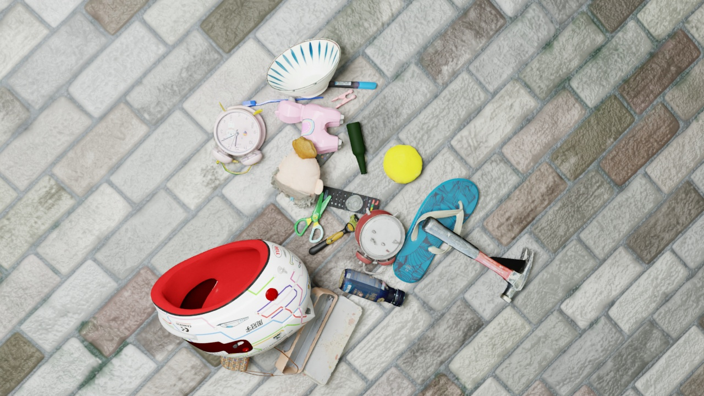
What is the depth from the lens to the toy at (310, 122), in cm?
115.0
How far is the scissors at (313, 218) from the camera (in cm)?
118.8
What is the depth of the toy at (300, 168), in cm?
113.6
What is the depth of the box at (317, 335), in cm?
118.9
